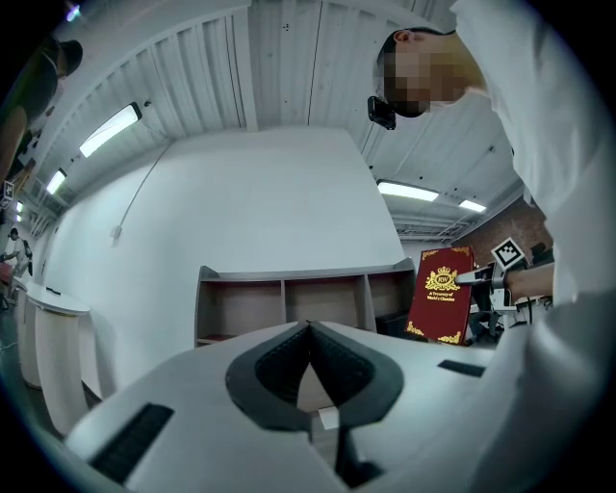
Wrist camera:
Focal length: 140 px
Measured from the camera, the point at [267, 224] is 74 cm away.
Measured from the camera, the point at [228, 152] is 102 cm away.
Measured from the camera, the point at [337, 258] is 70 cm away.
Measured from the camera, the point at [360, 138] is 150 cm away.
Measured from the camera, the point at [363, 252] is 72 cm away.
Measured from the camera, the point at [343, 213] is 81 cm away.
